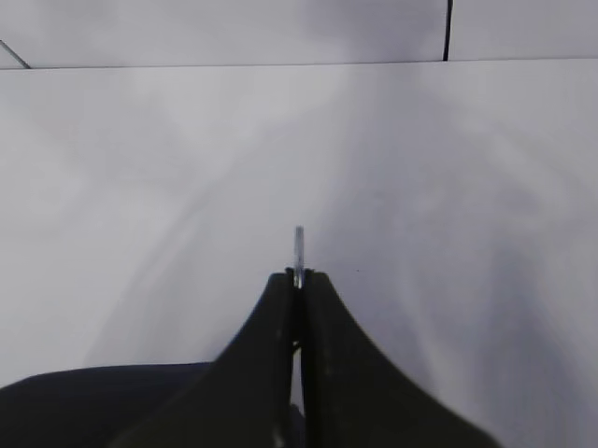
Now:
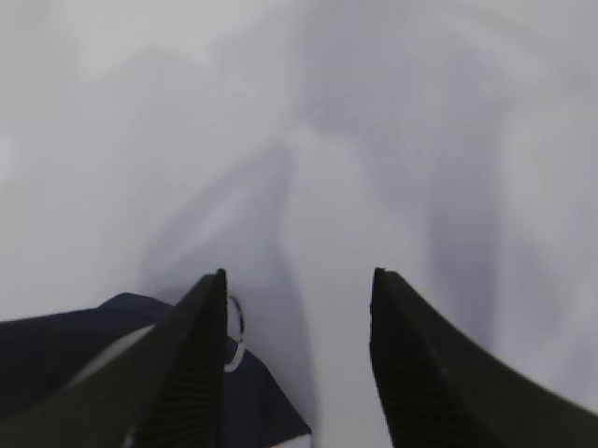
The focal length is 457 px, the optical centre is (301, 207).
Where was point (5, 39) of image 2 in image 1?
[101, 130]
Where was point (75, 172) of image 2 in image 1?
[149, 245]
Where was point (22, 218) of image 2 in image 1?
[97, 285]
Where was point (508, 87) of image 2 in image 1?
[552, 185]
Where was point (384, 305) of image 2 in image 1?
on the gripper
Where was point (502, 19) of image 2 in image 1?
[542, 127]
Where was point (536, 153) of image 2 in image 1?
[583, 246]
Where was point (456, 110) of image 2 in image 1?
[503, 204]
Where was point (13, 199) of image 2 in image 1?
[91, 267]
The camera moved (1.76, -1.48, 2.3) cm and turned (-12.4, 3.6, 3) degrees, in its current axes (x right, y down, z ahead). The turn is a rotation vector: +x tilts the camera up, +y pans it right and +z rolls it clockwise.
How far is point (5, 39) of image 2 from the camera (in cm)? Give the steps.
Same point in image 1: (101, 130)
Lens distortion: small
With the camera's turn undone = (101, 130) rotated by (12.4, -3.6, -3) degrees = (45, 31)
Parallax in x = 45 − 5 = 40 px
Pixels from centre = 45 − 301 = -256 px
Depth = (focal length × move right − pixels from centre × move ahead) ÷ parallax = (457 × 1.76 − (-256) × 2.3) ÷ 40 = (804.32 − (-588.8)) ÷ 40 = 1393.12 ÷ 40 = 34.8 cm
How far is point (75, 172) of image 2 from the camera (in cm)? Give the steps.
Same point in image 1: (149, 245)
Lens distortion: small
With the camera's turn undone = (149, 245) rotated by (12.4, -3.6, -3) degrees = (115, 154)
Parallax in x = 115 − 75 = 40 px
Pixels from centre = 115 − 301 = -186 px
Depth = (focal length × move right − pixels from centre × move ahead) ÷ parallax = (457 × 1.76 − (-186) × 2.3) ÷ 40 = (804.32 − (-427.8)) ÷ 40 = 1232.12 ÷ 40 = 30.8 cm
